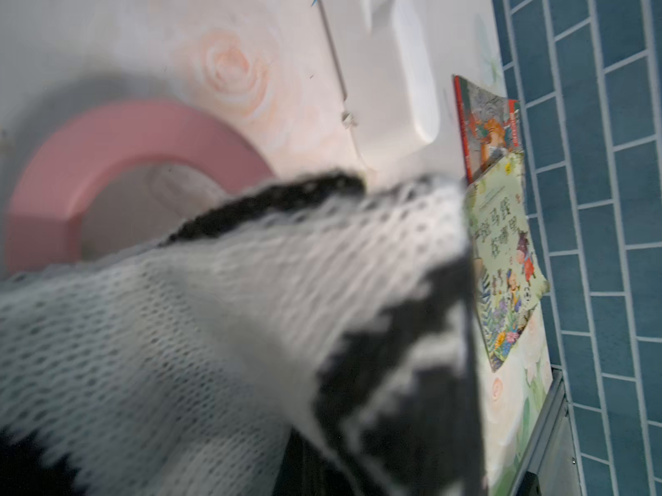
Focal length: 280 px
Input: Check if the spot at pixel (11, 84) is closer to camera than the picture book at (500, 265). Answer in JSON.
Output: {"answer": true}
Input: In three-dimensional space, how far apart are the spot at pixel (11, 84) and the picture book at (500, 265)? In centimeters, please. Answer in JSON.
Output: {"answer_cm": 39.0}
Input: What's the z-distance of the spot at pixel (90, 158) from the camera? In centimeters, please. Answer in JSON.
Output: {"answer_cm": 8.4}
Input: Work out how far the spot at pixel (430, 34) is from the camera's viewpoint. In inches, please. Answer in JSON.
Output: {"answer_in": 11.2}
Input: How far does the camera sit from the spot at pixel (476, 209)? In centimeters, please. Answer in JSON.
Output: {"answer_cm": 29.8}
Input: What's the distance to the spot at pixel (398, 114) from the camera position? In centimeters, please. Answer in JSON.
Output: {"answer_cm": 16.5}
